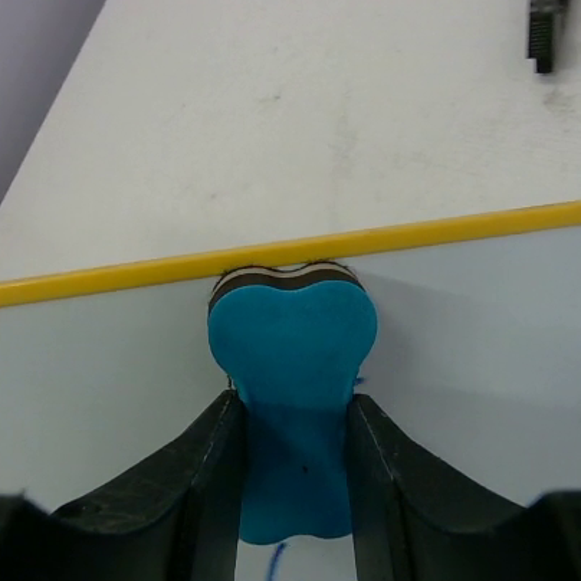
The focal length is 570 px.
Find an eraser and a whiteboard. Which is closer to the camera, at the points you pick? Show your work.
Eraser: pixel (291, 358), depth ≈ 13.1 cm
Whiteboard: pixel (488, 341), depth ≈ 15.5 cm
Depths: 13.1 < 15.5
Answer: eraser
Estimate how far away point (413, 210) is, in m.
0.325
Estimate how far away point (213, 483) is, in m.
0.094
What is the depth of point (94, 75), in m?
0.550
